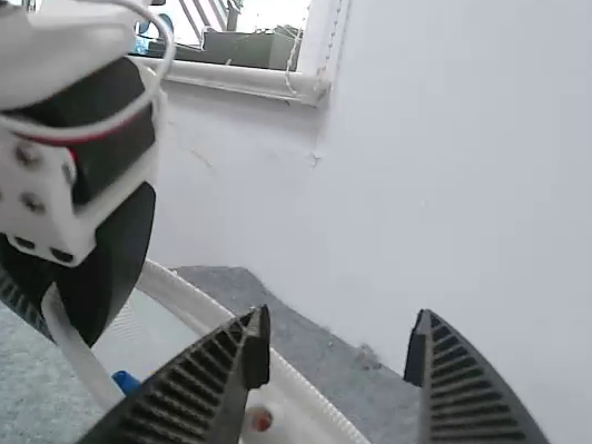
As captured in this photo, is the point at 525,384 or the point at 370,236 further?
the point at 370,236

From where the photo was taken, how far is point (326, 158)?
609 millimetres

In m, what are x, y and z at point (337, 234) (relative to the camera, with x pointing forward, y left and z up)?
(0.596, -0.050, -0.015)

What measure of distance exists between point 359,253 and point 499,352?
18.2cm

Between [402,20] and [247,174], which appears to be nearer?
[402,20]

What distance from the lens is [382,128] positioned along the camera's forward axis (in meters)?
0.55

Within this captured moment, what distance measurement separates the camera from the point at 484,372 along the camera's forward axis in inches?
3.76

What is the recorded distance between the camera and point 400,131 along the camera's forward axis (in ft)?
1.75

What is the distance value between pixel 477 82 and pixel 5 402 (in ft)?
1.56

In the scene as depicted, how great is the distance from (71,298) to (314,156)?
49.6cm

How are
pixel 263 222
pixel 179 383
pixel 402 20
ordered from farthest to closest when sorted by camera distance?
pixel 263 222
pixel 402 20
pixel 179 383

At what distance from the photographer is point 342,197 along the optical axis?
590 millimetres

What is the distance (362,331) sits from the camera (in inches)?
22.29

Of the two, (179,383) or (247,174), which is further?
(247,174)

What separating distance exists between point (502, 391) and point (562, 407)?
398 mm

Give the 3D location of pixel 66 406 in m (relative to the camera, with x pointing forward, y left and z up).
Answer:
(0.378, 0.169, -0.136)

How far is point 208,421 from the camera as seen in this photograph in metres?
0.09

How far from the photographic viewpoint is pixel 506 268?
0.45 meters

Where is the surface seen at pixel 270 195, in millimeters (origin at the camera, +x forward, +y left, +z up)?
(684, 34, 36)

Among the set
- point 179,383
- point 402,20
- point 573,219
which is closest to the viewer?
point 179,383

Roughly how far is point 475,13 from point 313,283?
0.35m

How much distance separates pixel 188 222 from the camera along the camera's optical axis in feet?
2.73

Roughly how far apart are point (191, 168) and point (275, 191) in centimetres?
21.3
